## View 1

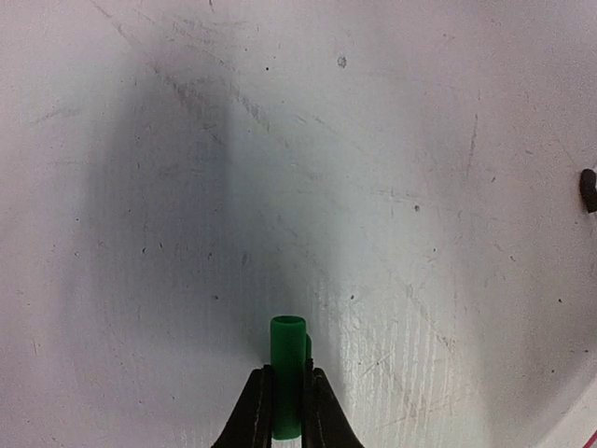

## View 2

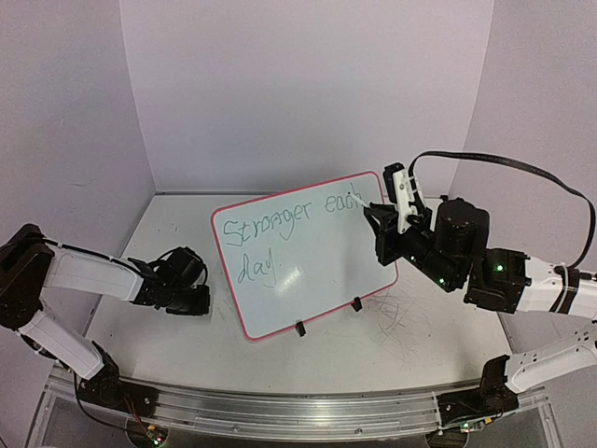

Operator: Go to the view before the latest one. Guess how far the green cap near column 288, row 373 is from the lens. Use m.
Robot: 0.084 meters
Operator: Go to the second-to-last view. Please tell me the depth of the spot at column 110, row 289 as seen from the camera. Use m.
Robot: 0.098 meters
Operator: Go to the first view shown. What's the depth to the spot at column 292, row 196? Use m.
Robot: 0.109 meters
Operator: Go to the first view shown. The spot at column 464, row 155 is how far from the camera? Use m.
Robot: 0.120 meters
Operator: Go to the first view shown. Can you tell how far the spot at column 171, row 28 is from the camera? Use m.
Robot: 0.108 meters
